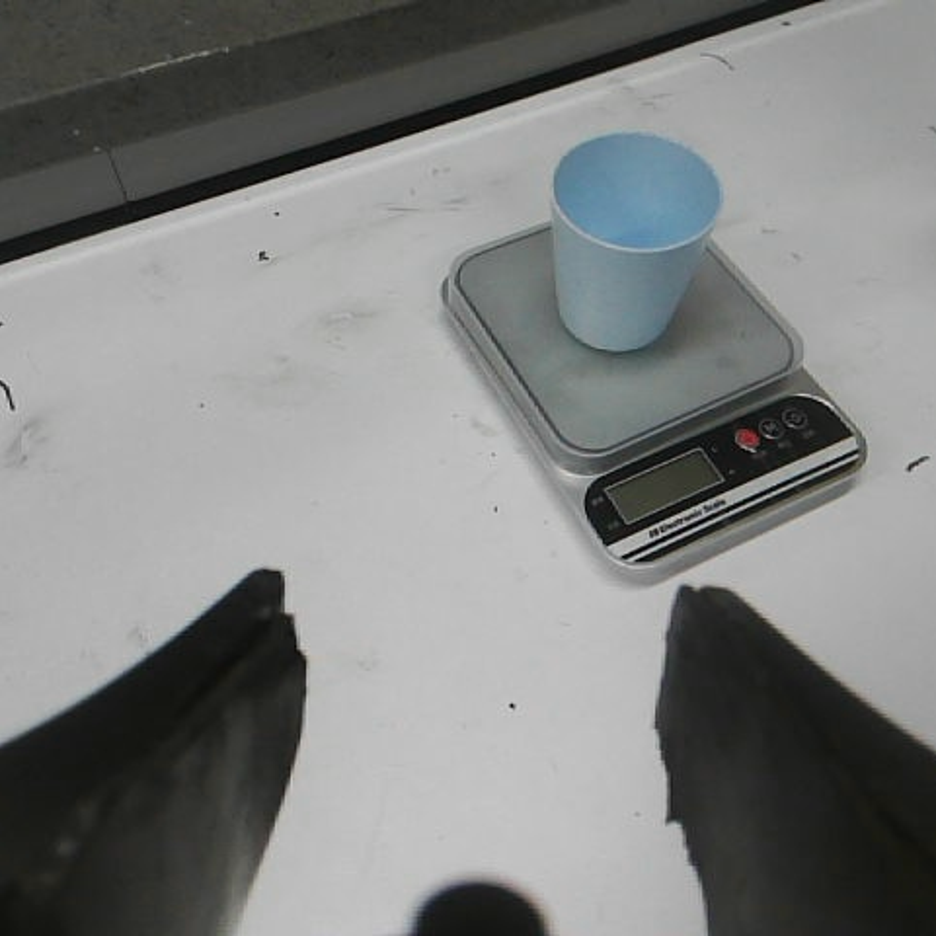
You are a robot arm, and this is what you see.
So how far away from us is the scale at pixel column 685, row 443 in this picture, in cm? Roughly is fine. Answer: 46
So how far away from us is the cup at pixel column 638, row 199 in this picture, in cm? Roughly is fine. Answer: 46
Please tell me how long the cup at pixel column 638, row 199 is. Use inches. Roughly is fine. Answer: 4
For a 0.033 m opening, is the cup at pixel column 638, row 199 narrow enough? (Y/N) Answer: N
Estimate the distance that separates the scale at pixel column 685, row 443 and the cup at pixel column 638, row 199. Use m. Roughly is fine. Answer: 0.12
